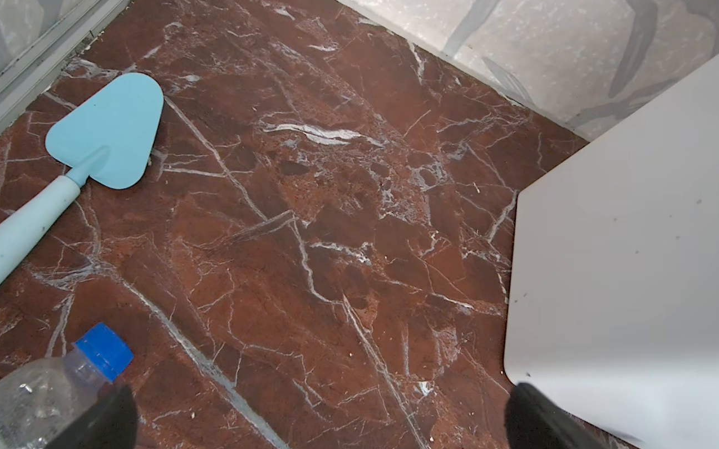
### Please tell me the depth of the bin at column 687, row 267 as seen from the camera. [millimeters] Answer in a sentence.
Relative to the camera, the bin at column 687, row 267 sits at a depth of 236 mm.

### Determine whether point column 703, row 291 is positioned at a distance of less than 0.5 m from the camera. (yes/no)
Yes

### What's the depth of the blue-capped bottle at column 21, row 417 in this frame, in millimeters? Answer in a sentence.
From where the picture was taken, the blue-capped bottle at column 21, row 417 is about 174 mm away.

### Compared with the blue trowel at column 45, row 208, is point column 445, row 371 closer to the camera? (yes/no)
No

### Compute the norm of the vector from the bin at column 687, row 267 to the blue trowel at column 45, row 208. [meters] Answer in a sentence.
The real-world distance between the bin at column 687, row 267 and the blue trowel at column 45, row 208 is approximately 0.397 m.

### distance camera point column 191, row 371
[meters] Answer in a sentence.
In this image, the depth of point column 191, row 371 is roughly 0.251 m.

